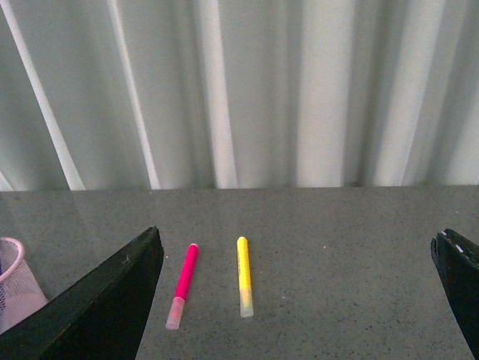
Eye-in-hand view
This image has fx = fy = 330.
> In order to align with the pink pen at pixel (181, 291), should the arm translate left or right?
Left.
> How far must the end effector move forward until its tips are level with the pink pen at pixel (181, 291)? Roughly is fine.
Roughly 8 in.
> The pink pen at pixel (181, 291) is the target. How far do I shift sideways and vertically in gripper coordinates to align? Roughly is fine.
Left: 5 in, then down: 11 in.
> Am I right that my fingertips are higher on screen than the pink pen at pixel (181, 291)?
Yes.
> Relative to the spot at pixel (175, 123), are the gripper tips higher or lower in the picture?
Lower.
